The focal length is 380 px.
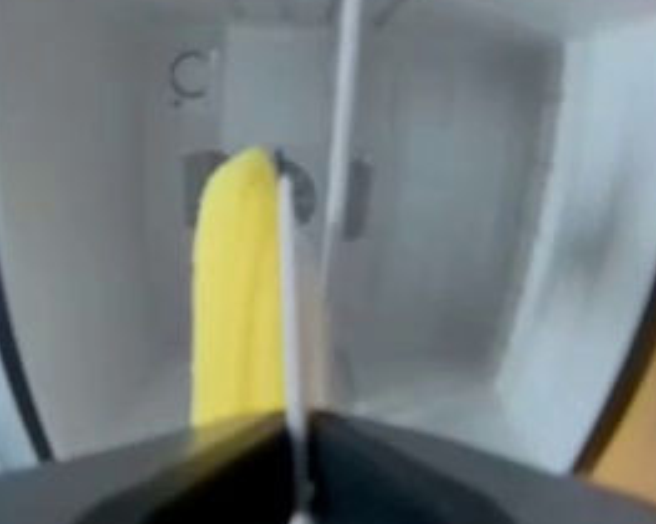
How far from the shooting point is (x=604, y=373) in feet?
0.809

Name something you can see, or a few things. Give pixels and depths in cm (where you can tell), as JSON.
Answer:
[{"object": "plate", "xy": [295, 330]}, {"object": "corn", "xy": [238, 290], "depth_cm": 13.0}]

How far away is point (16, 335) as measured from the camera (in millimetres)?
189

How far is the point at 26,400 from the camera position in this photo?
0.680 feet

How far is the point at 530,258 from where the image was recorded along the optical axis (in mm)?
345

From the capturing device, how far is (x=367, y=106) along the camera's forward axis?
34.4 centimetres

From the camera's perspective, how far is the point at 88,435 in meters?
0.255

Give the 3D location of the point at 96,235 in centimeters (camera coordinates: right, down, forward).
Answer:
(-18.4, -1.9, 26.7)

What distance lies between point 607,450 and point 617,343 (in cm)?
12.1

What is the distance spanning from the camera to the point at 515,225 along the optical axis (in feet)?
1.217

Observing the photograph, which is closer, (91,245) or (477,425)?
(91,245)

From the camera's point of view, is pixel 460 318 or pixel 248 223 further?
pixel 460 318

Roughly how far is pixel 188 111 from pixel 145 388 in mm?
275

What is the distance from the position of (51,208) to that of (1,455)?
1.910 meters

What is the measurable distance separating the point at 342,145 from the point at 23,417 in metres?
0.290

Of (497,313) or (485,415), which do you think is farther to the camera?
(497,313)

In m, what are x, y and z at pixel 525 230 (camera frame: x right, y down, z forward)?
(0.196, -0.029, 0.353)

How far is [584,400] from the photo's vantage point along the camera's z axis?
263mm
